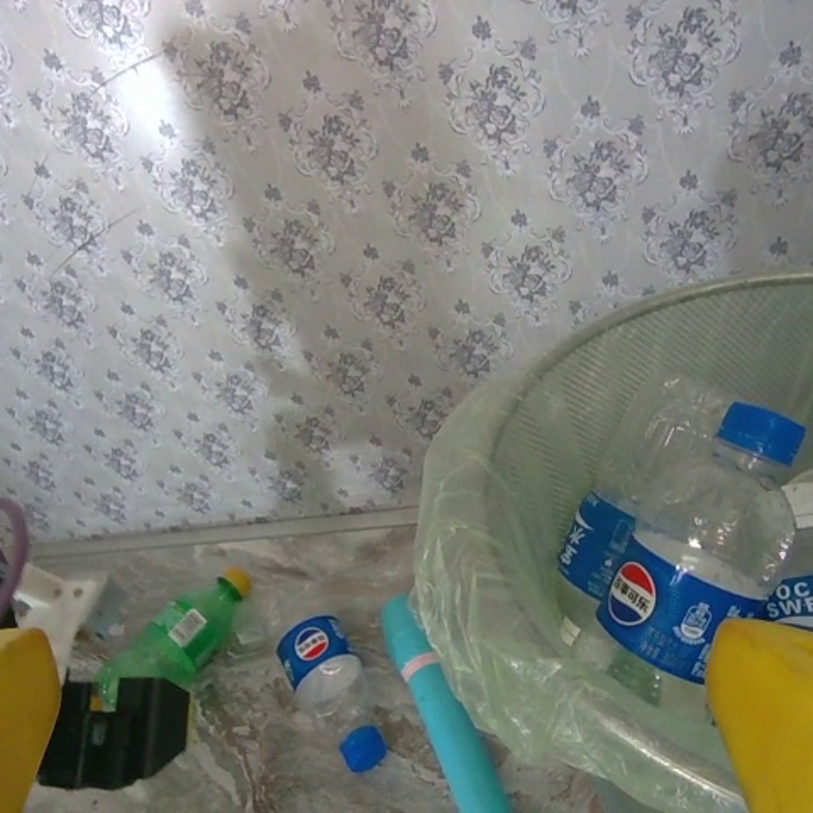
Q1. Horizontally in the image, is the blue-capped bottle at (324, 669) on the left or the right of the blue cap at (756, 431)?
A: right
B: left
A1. B

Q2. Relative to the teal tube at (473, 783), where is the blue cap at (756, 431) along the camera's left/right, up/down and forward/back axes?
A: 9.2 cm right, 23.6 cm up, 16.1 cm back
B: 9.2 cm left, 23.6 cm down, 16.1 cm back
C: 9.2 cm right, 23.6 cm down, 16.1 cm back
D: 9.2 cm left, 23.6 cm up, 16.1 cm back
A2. A

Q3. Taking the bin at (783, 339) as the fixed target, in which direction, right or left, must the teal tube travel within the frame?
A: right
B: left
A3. A

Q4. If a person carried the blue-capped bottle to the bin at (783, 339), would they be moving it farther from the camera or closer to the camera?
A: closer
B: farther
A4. A

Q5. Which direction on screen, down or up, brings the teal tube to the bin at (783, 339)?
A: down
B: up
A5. B

